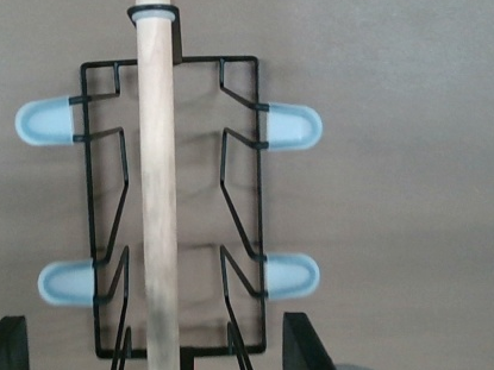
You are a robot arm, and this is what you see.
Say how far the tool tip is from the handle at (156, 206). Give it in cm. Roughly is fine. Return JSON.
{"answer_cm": 4}
